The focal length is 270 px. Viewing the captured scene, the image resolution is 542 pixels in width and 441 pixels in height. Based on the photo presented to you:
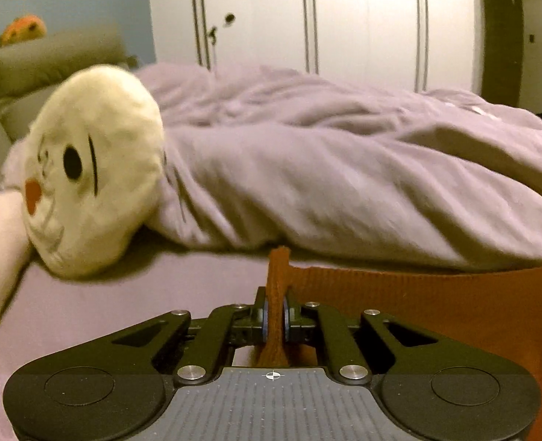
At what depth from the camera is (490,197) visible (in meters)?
0.258

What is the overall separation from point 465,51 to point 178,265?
223.7cm

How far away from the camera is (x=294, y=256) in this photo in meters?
0.334

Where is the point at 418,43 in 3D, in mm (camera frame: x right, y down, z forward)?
(1034, -1247, 1420)

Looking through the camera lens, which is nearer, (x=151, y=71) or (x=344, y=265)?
(x=344, y=265)

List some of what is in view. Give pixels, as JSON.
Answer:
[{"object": "orange sweater", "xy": [436, 306]}]

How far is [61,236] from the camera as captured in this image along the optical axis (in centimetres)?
27.9

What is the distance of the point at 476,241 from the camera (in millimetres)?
252

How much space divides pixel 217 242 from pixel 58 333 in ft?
0.801

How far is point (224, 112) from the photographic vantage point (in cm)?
48.0

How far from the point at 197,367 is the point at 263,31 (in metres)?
2.087

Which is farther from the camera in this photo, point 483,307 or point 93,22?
point 93,22

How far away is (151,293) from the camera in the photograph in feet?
0.962

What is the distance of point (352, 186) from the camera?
0.955ft

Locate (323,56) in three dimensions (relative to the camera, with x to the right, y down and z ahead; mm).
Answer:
(368, -1159, 1660)

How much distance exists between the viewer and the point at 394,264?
30.4cm

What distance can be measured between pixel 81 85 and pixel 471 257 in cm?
51.7

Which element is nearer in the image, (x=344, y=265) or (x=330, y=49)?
(x=344, y=265)
